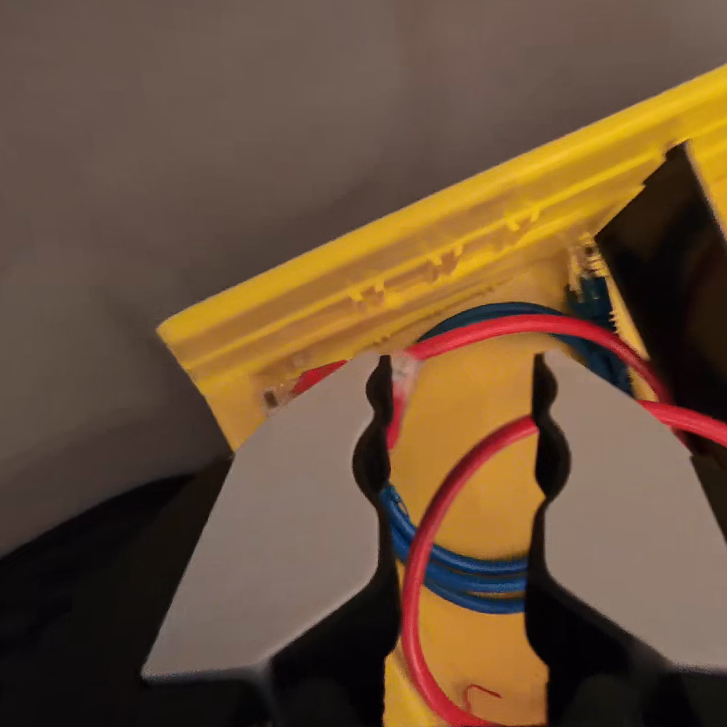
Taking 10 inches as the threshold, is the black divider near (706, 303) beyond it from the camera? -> no
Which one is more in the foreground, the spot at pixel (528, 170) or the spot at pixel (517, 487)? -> spot at pixel (528, 170)
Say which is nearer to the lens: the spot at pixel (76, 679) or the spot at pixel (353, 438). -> spot at pixel (76, 679)
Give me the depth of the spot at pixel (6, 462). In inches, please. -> 9.0
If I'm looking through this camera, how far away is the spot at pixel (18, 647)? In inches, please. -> 8.1
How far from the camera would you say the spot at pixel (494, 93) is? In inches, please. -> 9.0
